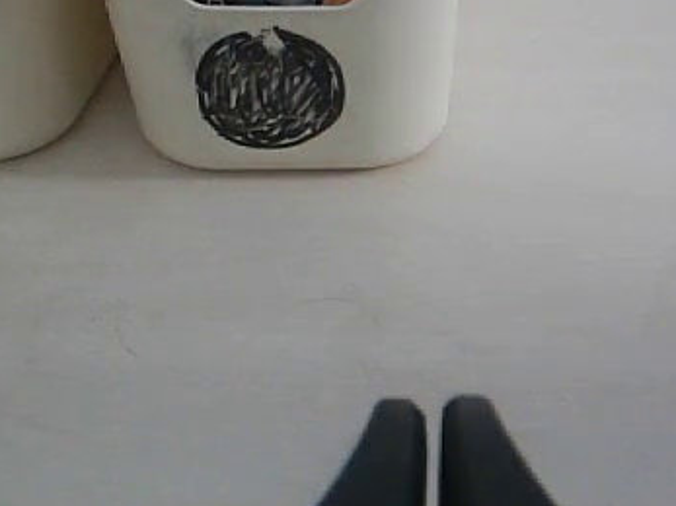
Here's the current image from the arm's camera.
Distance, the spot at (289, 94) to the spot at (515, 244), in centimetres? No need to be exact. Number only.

12

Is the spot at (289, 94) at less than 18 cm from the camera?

No

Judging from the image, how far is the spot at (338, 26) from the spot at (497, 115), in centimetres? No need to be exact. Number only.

13

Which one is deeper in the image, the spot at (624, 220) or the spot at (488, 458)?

spot at (624, 220)

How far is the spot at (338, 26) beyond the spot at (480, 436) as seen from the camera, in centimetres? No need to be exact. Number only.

31

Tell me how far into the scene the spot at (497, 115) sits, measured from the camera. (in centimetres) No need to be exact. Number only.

52

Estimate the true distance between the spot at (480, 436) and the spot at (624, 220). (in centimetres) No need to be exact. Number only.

35

